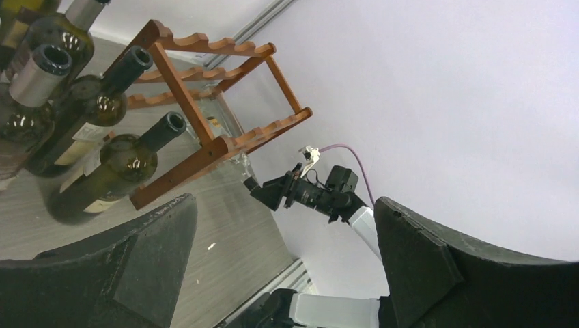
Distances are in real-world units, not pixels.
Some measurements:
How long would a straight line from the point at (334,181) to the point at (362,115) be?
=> 23.4 centimeters
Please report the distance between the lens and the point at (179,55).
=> 90.4 centimeters
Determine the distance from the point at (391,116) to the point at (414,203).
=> 23.8 centimeters
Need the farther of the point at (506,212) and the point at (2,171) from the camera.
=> the point at (506,212)
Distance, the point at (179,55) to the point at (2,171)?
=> 65.9 centimeters
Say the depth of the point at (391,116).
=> 78.4 centimeters
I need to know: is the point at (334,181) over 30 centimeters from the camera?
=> yes
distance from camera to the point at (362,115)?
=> 81.9 centimeters
